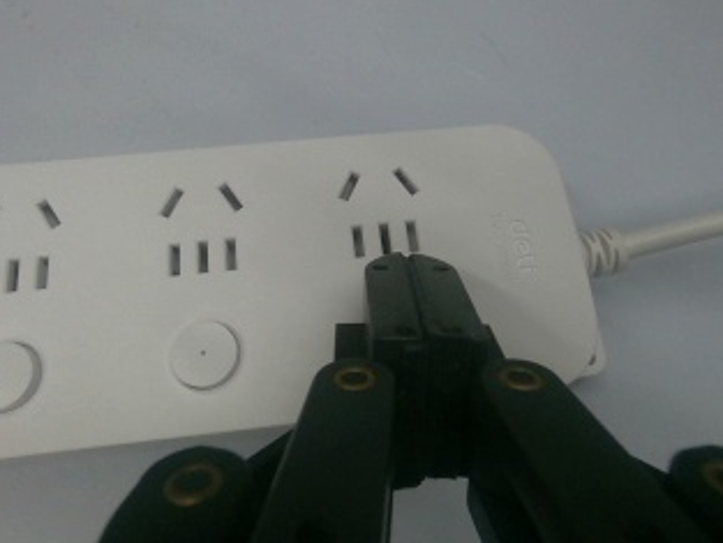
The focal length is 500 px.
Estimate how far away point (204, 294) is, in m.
0.112
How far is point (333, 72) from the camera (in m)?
0.168
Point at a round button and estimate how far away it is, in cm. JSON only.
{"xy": [202, 352], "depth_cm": 10.7}
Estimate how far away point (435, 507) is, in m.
0.123
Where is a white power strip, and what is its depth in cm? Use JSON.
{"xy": [112, 296], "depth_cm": 11.1}
